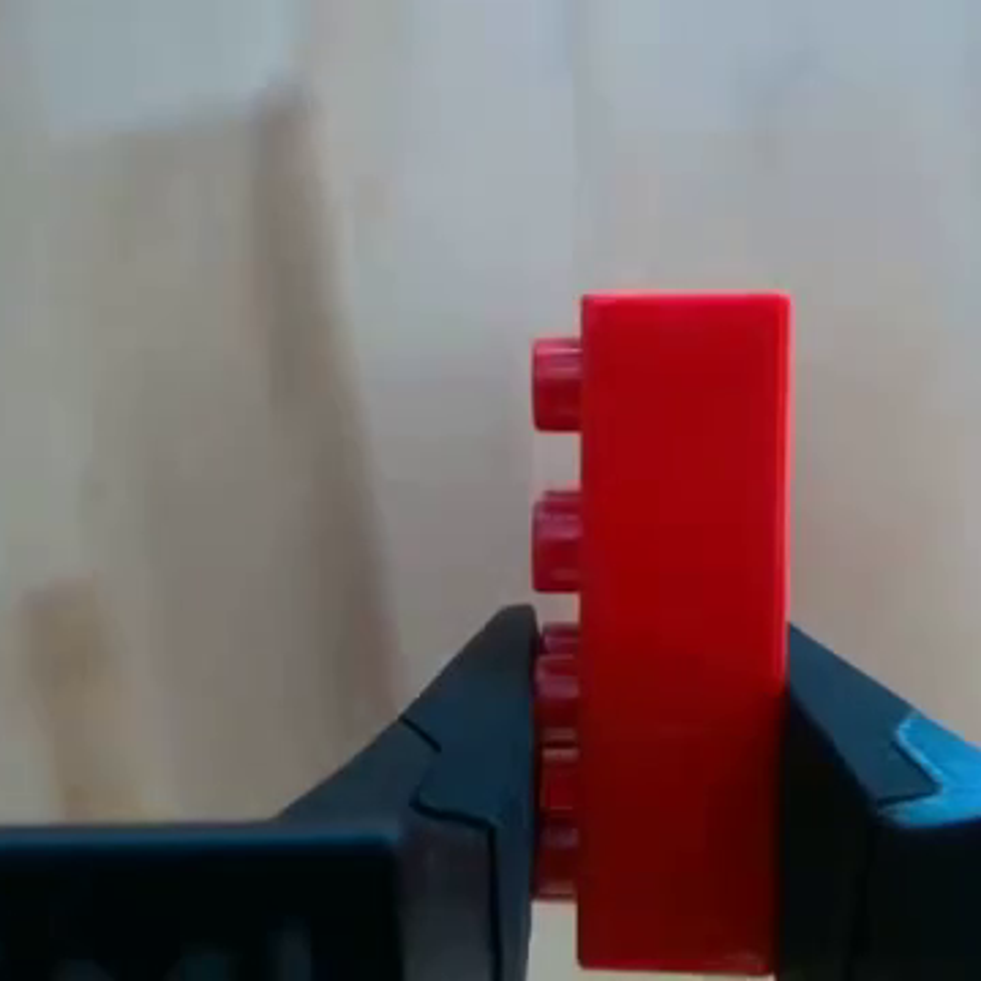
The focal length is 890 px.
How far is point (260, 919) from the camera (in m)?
0.036
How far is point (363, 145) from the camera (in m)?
0.133
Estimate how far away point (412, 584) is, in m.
0.132
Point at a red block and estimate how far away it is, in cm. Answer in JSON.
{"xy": [682, 521], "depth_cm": 8.0}
